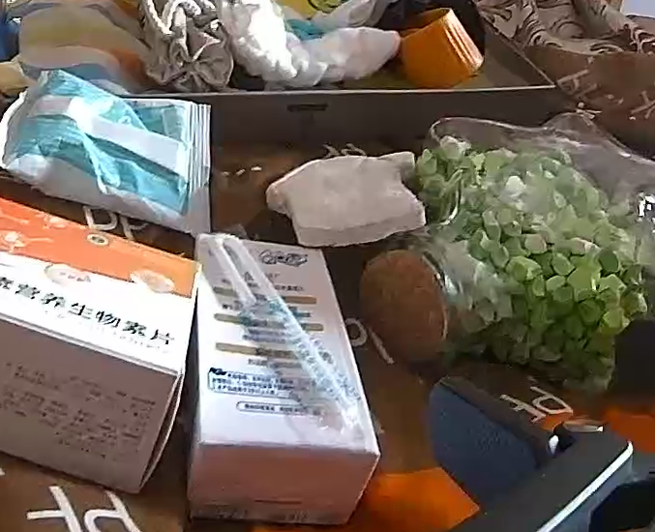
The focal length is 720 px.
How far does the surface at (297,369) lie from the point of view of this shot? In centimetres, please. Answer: 23 cm or so.
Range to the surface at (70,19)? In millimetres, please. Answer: It's about 384 mm away.
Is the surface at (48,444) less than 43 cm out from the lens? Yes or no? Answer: yes
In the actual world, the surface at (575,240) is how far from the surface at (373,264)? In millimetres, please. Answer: roughly 92 mm
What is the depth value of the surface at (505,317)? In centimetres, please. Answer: It's roughly 29 cm from the lens.
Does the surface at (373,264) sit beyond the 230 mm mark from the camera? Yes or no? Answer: yes
